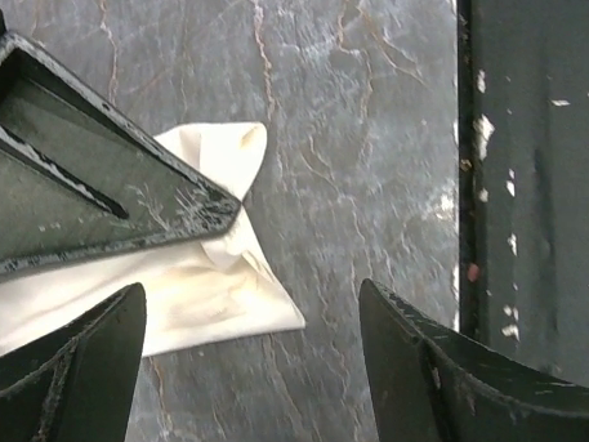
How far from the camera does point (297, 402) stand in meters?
0.167

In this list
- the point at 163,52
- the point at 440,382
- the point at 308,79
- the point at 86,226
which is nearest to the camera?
the point at 440,382

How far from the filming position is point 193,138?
0.182m

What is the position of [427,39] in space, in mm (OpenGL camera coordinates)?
(44, 60, -171)

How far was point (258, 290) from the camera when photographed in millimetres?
171

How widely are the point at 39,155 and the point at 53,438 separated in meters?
0.079

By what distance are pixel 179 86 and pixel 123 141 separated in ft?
0.201

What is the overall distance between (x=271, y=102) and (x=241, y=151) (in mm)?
25

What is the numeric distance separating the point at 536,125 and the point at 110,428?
5.66 inches

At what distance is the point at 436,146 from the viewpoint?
0.165m

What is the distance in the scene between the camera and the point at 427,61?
0.559 feet

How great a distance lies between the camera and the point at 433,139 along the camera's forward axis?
0.166 meters

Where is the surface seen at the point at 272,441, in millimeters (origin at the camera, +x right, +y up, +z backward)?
(-7, -74, -167)

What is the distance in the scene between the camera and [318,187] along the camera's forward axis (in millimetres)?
176

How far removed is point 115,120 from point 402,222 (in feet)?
0.306

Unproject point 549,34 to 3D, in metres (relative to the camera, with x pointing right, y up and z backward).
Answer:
(0.077, 0.056, -0.158)

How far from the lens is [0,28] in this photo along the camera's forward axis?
0.395 feet

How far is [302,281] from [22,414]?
11.2 centimetres

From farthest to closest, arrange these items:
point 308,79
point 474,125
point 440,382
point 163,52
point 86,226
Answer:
point 163,52 → point 308,79 → point 474,125 → point 86,226 → point 440,382

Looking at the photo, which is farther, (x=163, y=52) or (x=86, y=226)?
(x=163, y=52)

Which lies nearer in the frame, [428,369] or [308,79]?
[428,369]

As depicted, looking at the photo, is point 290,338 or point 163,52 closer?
point 290,338

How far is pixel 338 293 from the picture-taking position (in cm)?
16.8
